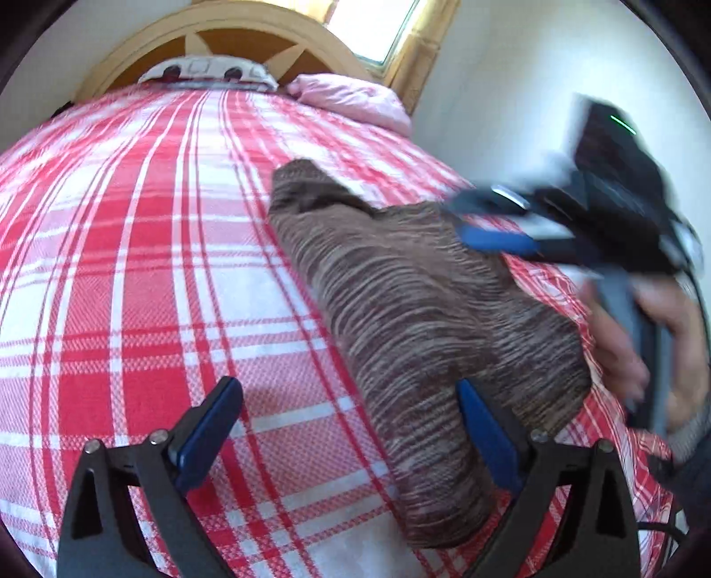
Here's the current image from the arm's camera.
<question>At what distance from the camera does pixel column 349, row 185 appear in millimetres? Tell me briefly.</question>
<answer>Pixel column 349, row 185 sits about 332 mm away.</answer>
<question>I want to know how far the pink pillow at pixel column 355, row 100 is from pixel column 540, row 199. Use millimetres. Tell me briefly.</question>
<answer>Somewhere around 1198 mm.</answer>
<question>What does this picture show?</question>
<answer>It shows a crumpled brown-grey cloth item on a plaid-covered bed, with gripper jaws in front of it and a hand holding a dark device on the right.</answer>
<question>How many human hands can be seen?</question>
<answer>One hand</answer>
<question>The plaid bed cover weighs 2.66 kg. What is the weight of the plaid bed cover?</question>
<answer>The plaid bed cover weighs 2.66 kg.</answer>
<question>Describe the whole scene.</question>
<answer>A rumpled brown-grey piece of fabric lies on a bed with a red and white plaid cover, with pillows and a curved wooden headboard at the far end. Black gripper fingers with blue pads reach in from the bottom of the view. On the right, a hand holds a blurry black and blue device, and there is a bright window at the back.</answer>
